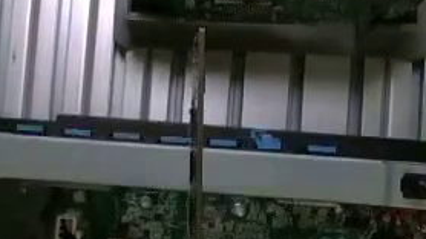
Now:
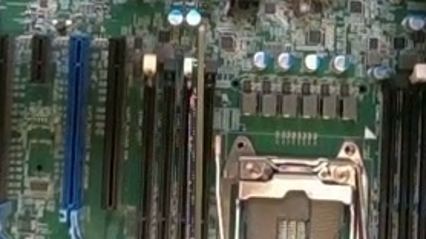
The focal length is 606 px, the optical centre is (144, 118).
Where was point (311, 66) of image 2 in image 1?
out of view
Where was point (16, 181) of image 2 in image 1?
out of view
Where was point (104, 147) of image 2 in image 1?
out of view
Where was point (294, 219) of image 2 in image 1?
out of view
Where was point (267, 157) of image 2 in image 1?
out of view
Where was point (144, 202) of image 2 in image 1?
out of view
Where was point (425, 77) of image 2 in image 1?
out of view
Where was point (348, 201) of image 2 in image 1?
out of view
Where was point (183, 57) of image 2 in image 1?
out of view
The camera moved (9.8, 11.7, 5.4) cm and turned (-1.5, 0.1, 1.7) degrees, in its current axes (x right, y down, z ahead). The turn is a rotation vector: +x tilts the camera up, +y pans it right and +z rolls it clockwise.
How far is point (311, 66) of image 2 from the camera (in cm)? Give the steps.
Same point in image 1: out of view, so can't triangulate
Estimated depth ≈ 31.0 cm
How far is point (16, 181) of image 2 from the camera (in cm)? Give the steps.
Same point in image 1: out of view, so can't triangulate
Estimated depth ≈ 32.3 cm
